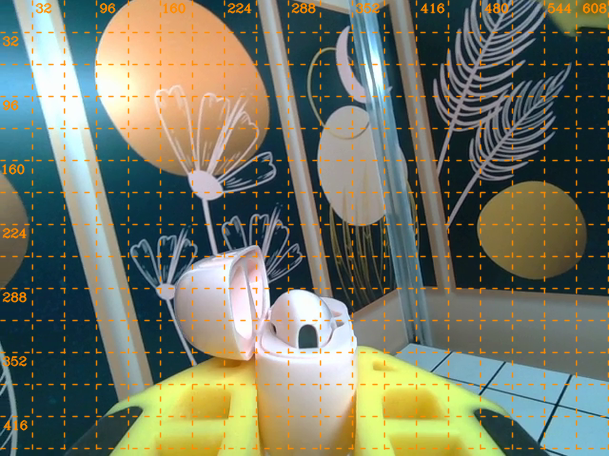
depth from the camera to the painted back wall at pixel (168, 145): 51.7 centimetres
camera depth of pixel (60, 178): 42.8 centimetres
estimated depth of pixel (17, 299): 39.6 centimetres
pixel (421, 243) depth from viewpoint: 83.7 centimetres
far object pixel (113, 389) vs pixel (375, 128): pixel (375, 128)
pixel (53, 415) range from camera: 41.1 centimetres
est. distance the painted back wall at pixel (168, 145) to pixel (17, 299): 25.5 centimetres
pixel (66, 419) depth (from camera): 41.9 centimetres
